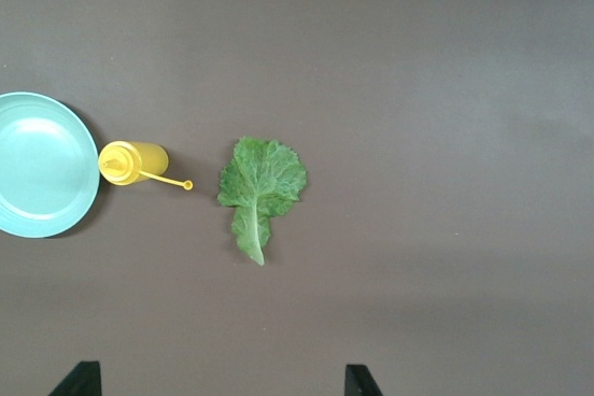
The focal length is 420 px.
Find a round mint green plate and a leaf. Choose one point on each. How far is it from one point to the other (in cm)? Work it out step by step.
Round mint green plate: pixel (26, 151), depth ~ 58.1 cm
Leaf: pixel (265, 177), depth ~ 57.2 cm
Difference across the image ~ 33.7 cm
Depth difference = 58.1 - 57.2 = 0.9 cm
Total distance = sqrt(difference across the image**2 + depth difference**2) = sqrt(33.7**2 + 0.9**2) = 33.7 cm
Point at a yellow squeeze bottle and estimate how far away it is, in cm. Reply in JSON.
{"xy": [126, 161], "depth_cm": 43.7}
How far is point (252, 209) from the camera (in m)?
0.576
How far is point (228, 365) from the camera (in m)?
0.640
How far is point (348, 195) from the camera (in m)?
0.592
